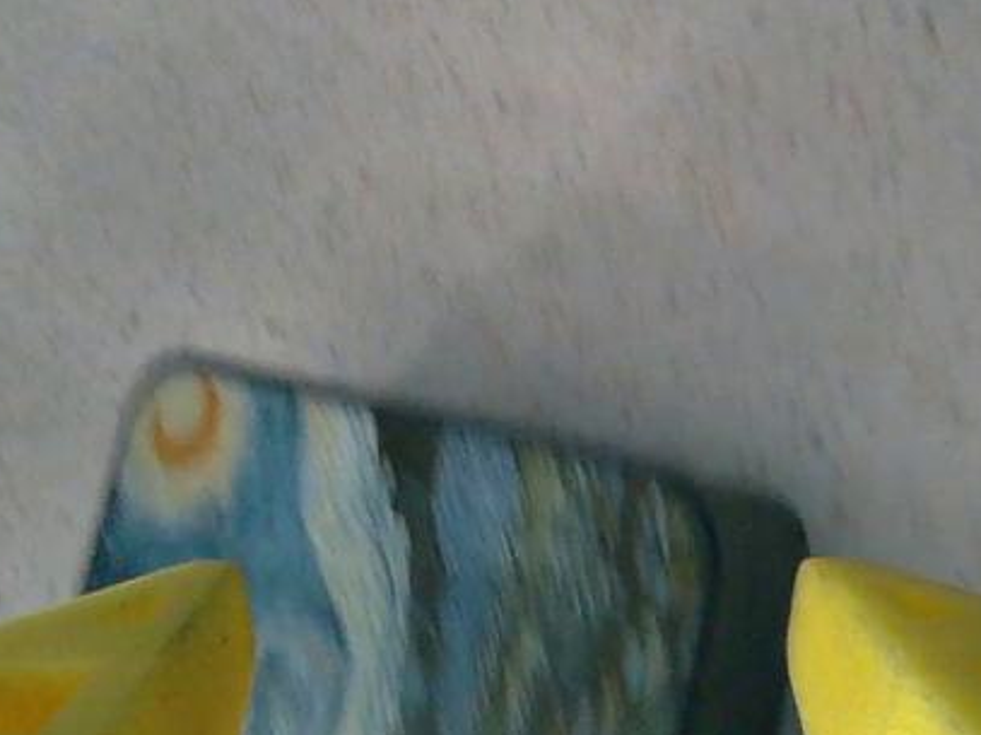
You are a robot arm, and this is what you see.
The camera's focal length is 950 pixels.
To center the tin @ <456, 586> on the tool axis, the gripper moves 0.4 in left and 1.7 in down.
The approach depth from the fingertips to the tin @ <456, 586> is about 1.8 in.
